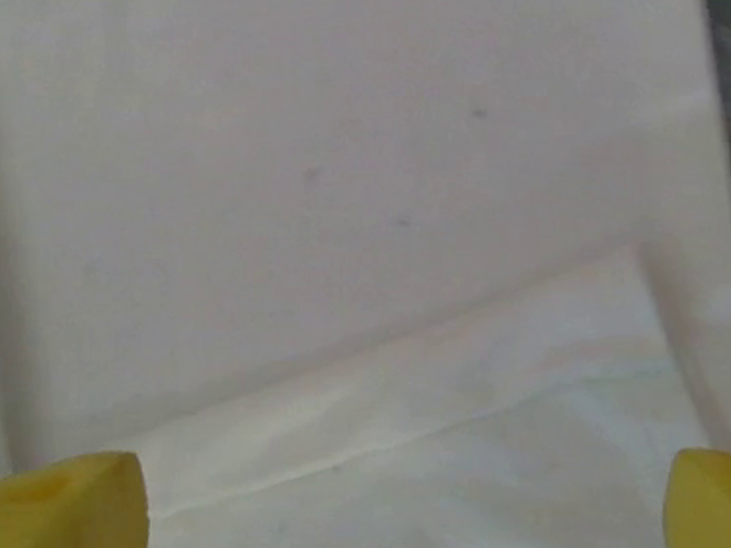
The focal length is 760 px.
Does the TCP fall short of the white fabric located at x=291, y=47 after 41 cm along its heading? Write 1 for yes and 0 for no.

0

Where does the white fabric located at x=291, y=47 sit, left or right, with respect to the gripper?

Left.

